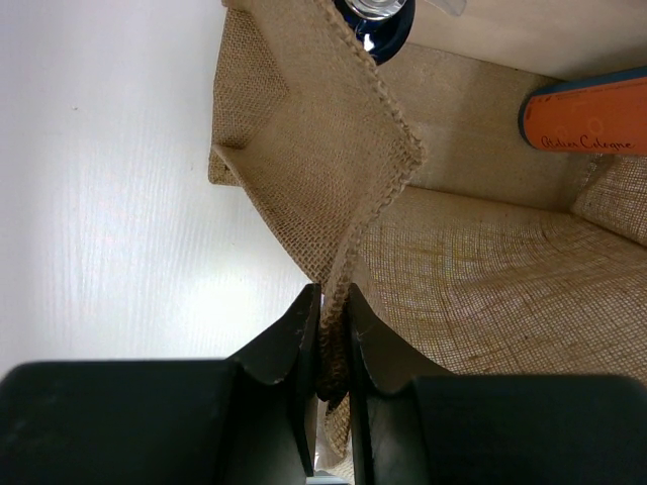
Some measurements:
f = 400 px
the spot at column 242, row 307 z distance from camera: 0.337 m
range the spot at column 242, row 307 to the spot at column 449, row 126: 0.235 m
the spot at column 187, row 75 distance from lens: 0.287 m
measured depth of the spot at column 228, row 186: 0.311 m
